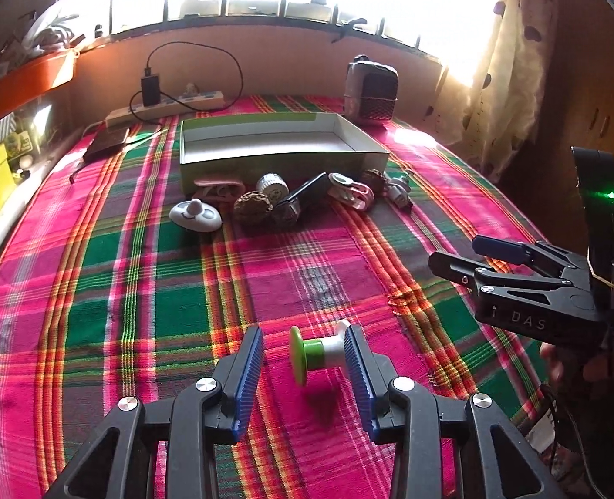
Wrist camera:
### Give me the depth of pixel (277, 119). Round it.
Approximately 0.37 metres.

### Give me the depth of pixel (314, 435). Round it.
Approximately 0.12 metres.

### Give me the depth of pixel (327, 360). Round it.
Approximately 0.12 metres.

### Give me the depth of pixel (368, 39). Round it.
Approximately 0.55 metres.

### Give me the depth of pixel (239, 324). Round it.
Approximately 0.16 metres.

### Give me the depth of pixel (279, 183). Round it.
Approximately 0.23 metres.

